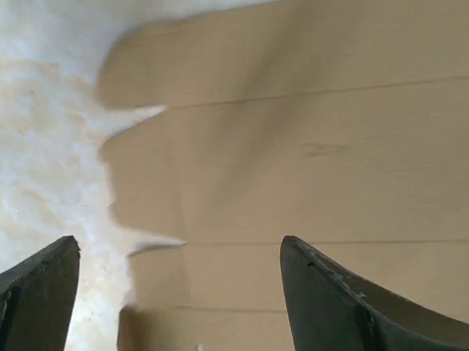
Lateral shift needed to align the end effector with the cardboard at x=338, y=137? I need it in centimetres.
8.8 centimetres right.
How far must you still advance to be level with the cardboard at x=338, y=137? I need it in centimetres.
9.7 centimetres.
